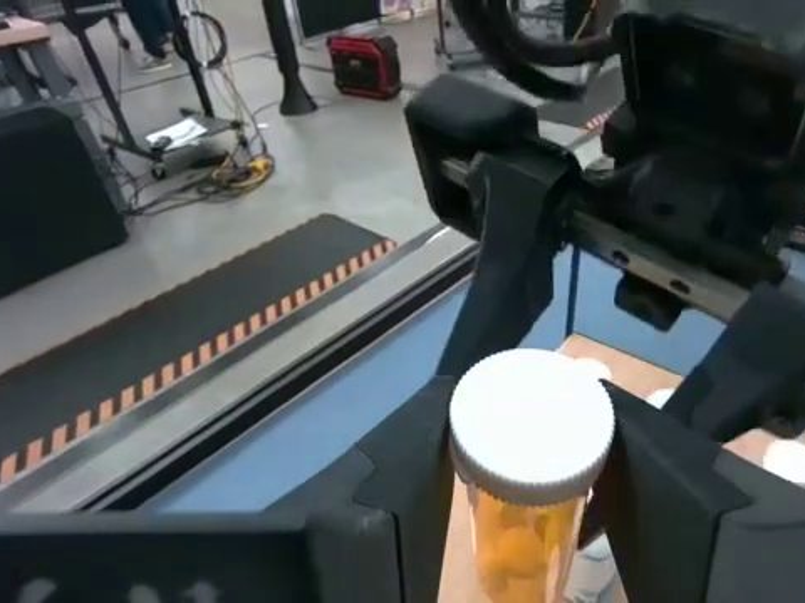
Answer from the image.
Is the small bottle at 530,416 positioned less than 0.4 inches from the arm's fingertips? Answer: no
